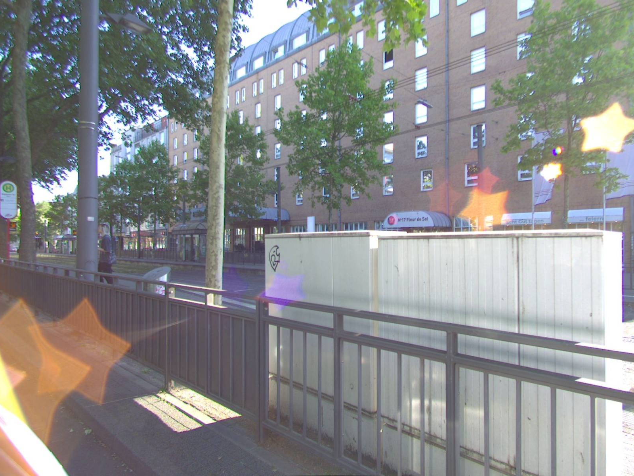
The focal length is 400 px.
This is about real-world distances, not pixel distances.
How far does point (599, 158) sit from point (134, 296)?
13224 mm

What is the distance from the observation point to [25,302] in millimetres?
8369

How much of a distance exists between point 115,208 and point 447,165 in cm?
3653

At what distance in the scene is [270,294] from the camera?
13185 mm

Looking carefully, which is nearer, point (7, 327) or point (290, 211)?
point (7, 327)

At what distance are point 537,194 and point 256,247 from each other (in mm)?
31451

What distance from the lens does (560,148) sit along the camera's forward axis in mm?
12111

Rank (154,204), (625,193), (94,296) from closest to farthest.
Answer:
(94,296), (625,193), (154,204)

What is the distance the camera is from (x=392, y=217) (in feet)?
101

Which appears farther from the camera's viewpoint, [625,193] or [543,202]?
[543,202]

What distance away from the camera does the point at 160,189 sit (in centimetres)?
3867

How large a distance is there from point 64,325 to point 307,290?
8.51m

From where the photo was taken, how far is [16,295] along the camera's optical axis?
909 cm

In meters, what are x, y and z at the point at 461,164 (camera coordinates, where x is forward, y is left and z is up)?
(29.78, -11.03, 5.46)

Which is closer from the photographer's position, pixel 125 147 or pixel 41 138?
pixel 41 138

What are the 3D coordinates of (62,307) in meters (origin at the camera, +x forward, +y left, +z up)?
(6.38, 3.97, -1.06)

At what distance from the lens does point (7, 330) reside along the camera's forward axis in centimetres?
661

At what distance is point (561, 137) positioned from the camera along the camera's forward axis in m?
12.7

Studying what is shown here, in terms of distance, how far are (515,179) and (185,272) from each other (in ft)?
76.3

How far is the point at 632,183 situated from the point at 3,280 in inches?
963

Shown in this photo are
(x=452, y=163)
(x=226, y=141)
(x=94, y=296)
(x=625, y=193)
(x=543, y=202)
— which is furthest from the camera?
(x=452, y=163)

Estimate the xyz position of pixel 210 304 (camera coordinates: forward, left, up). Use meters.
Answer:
(9.75, 2.58, -1.58)

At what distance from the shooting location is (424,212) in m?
29.2
